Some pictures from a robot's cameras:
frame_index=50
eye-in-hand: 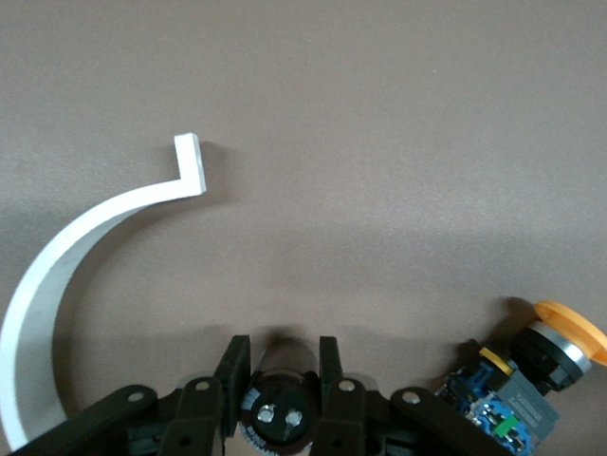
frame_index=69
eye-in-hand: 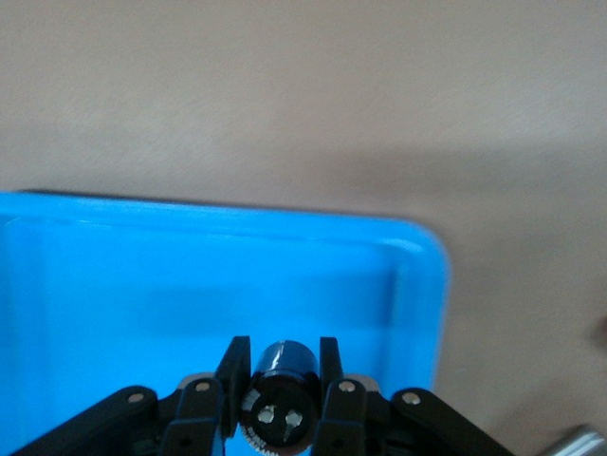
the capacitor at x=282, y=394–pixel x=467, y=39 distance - 23 cm
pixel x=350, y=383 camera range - 12 cm
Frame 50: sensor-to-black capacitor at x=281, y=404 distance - 12 cm
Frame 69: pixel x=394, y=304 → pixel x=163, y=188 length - 18 cm
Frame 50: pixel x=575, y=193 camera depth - 18 cm
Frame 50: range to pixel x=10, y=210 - 16 cm
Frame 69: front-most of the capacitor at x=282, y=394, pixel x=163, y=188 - the capacitor at x=282, y=394
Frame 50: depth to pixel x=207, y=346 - 17 cm
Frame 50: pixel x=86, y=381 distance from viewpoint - 16 cm
